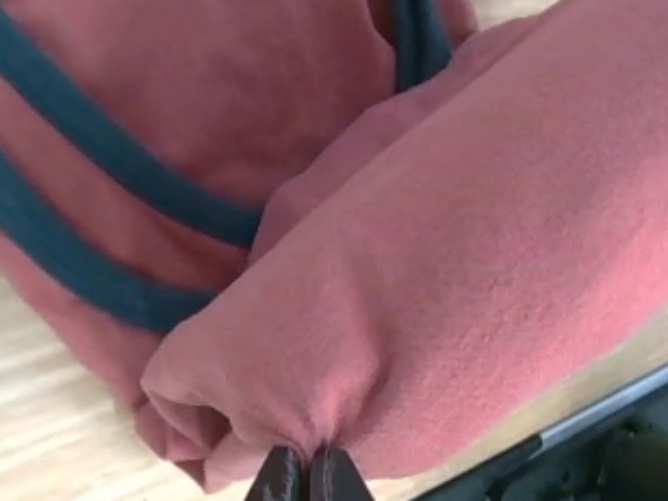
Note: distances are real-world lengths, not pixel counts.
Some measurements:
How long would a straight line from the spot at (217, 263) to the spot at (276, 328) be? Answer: 154mm
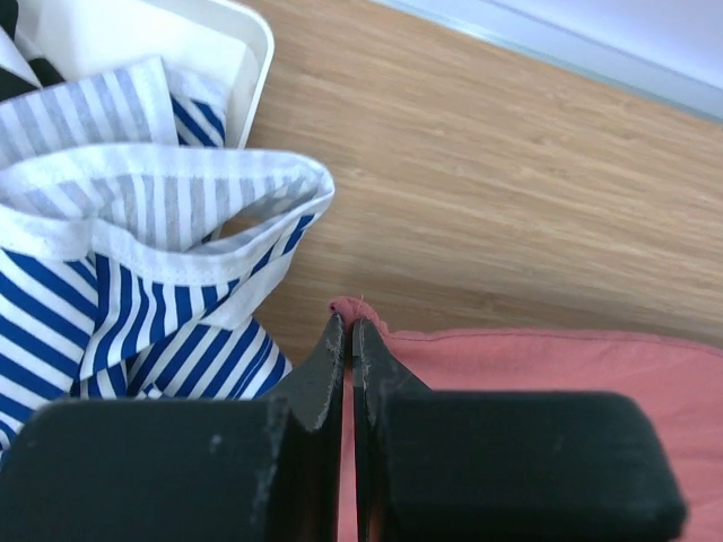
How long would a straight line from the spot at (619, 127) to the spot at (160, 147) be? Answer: 296mm
